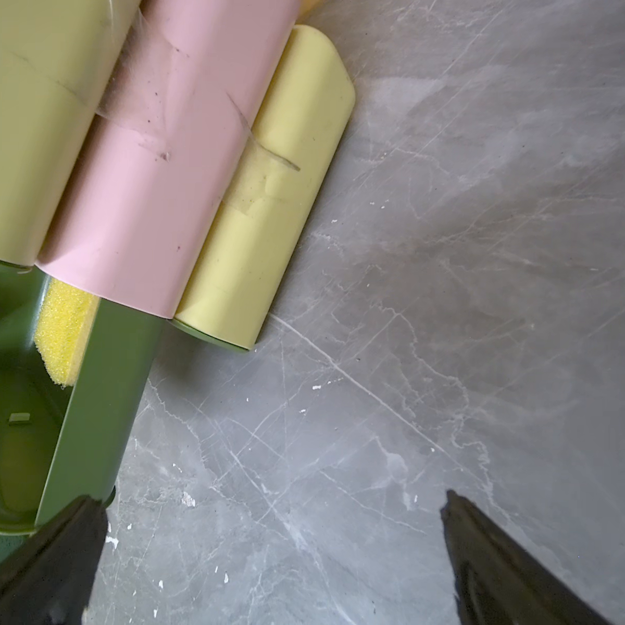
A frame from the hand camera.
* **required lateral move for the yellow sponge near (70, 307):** Left.
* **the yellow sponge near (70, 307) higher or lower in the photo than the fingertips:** Higher.
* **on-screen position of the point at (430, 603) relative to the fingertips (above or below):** Below.
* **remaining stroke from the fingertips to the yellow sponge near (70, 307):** 16 centimeters.
